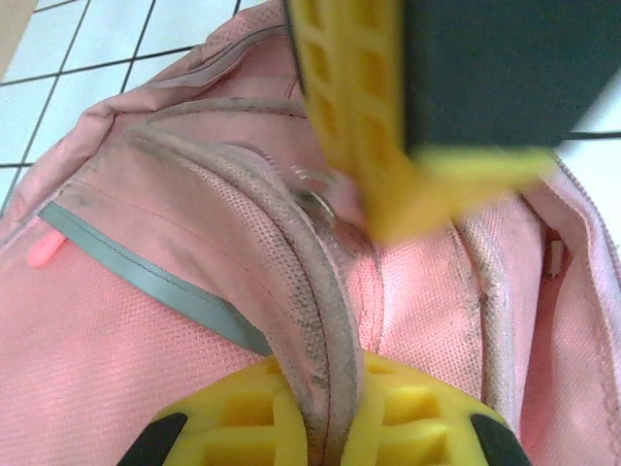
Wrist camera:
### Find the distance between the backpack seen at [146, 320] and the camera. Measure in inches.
Approximately 4.8 in.

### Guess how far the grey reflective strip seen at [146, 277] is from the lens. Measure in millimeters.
128 mm from the camera.

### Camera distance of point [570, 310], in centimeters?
Maybe 10.2 cm.

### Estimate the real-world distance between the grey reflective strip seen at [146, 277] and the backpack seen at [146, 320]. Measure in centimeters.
Best guess: 1.5 cm.

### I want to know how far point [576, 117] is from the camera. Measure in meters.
Roughly 0.067 m.

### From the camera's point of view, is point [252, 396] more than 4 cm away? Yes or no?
yes

